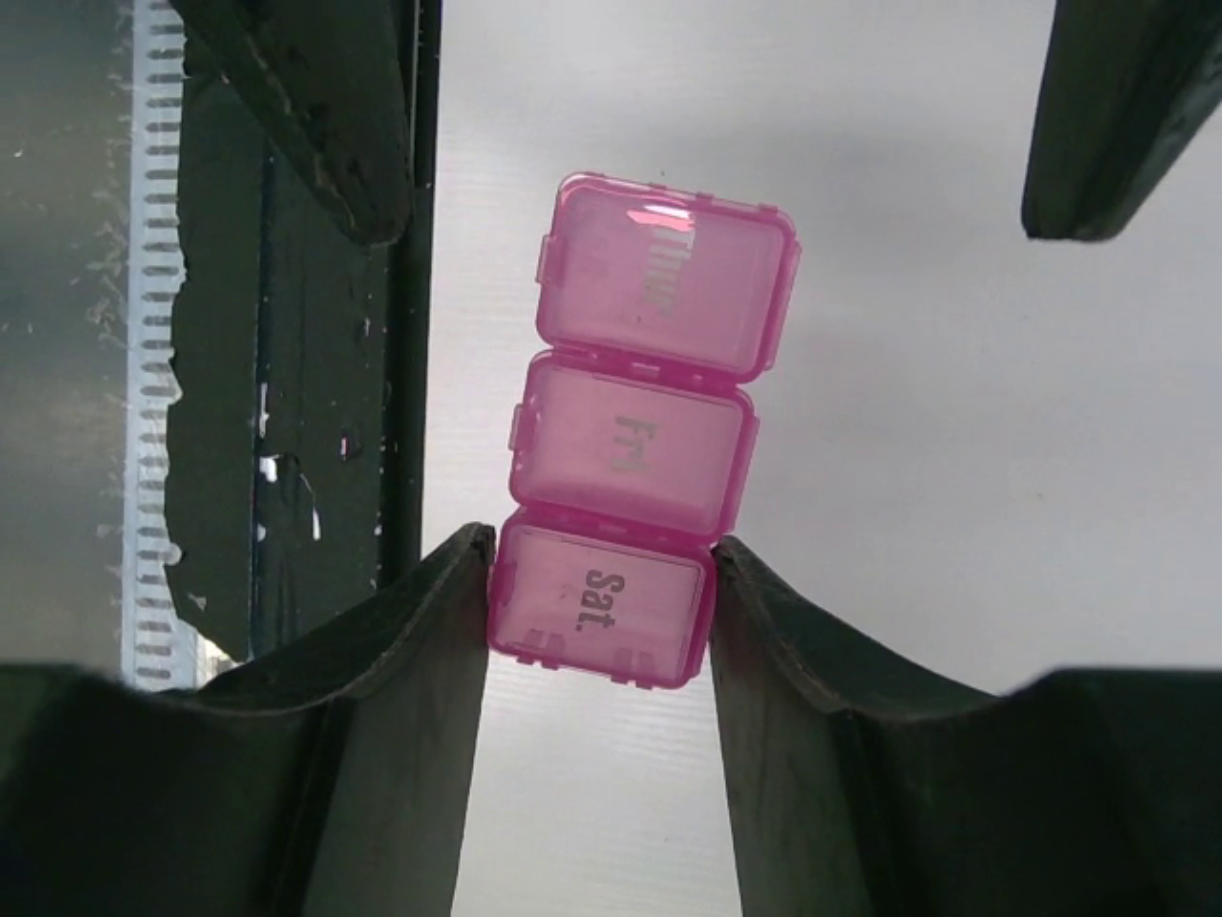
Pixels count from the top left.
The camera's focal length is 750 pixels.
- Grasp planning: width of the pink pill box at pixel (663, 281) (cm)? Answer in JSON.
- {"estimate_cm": 3.9}
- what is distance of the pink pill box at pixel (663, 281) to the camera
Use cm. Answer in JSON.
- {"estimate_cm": 11.9}
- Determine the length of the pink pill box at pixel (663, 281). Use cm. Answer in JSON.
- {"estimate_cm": 8.4}
